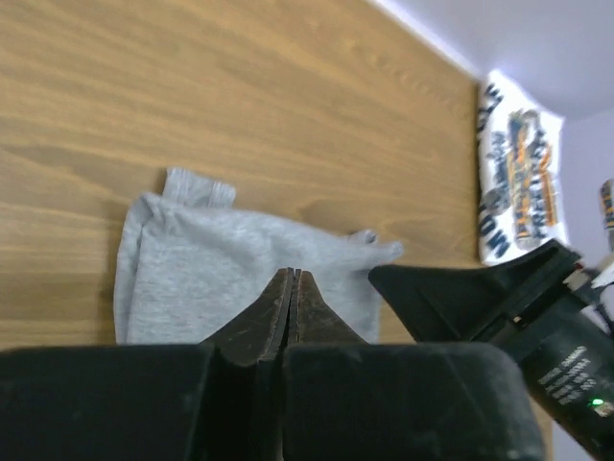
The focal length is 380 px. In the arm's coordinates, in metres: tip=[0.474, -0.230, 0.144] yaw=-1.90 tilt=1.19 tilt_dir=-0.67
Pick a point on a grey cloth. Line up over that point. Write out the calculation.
Grey cloth: at (197, 258)
Where the gripper would land: (184, 287)
Gap right in the image ≈ 0.006 m
Gap up in the image ≈ 0.018 m
Image right, in the arm's axes = (cos(yaw), sin(yaw)) = (cos(-1.90), sin(-1.90)) = (-0.323, -0.946)
Image up, in the arm's axes = (-sin(yaw), cos(yaw)) = (0.946, -0.323)
Move = gap right × image right + gap up × image up = 0.006 × (-0.323, -0.946) + 0.018 × (0.946, -0.323) = (0.015, -0.011) m
Target = tip + move = (0.474, -0.230) + (0.015, -0.011) = (0.489, -0.241) m
Distance to move = √(0.015² + (-0.011)²) = 0.019 m
Lined up before moving (within 0.02 m)? 0.019 < 0.02, so yes
